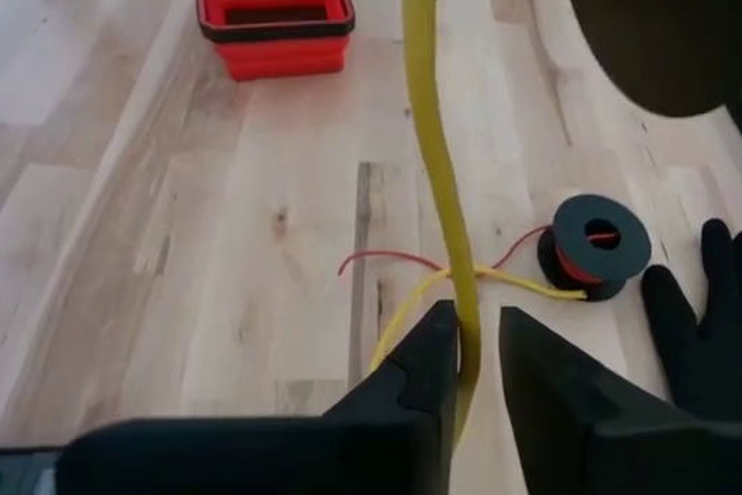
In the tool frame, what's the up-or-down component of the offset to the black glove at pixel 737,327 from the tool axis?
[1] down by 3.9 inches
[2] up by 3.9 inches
1
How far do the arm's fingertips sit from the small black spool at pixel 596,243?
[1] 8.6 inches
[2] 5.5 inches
1
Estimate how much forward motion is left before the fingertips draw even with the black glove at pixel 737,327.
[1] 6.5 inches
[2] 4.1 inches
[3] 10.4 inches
1
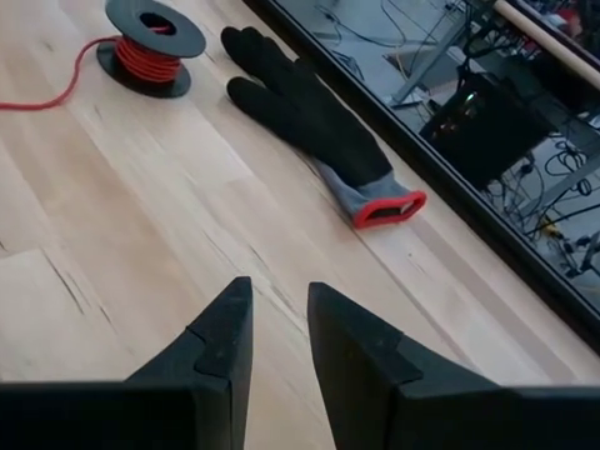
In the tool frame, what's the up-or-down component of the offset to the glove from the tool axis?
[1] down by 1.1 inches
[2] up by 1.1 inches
2
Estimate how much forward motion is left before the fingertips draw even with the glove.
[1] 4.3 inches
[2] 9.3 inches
2
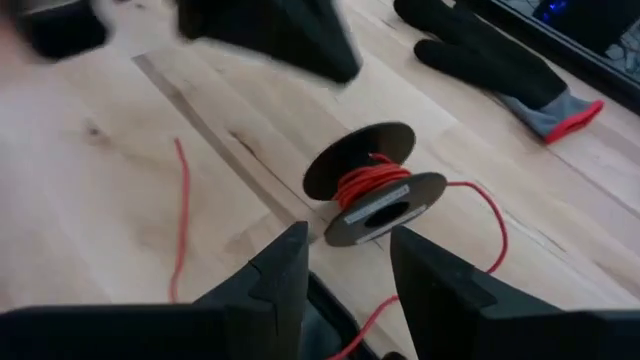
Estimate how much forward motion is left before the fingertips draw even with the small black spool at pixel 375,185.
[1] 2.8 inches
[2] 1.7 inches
2
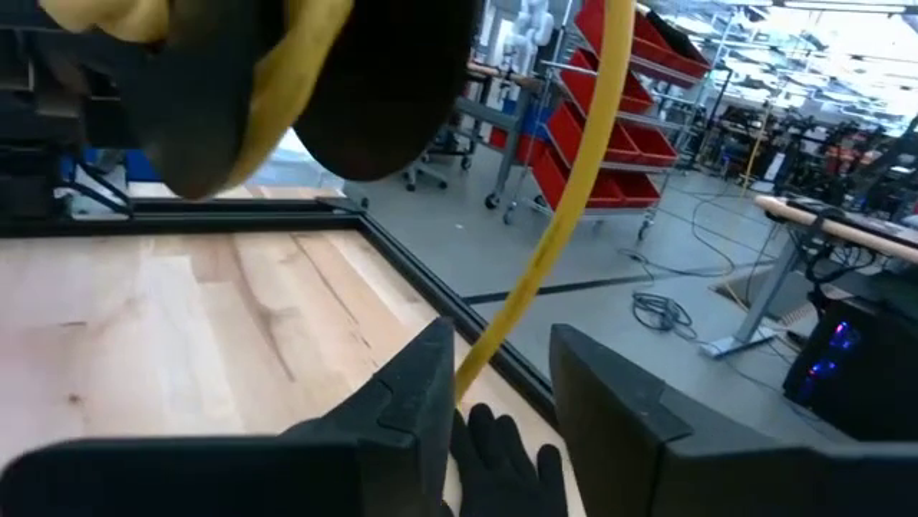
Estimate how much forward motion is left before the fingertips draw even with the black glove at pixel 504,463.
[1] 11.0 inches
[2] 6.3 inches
2
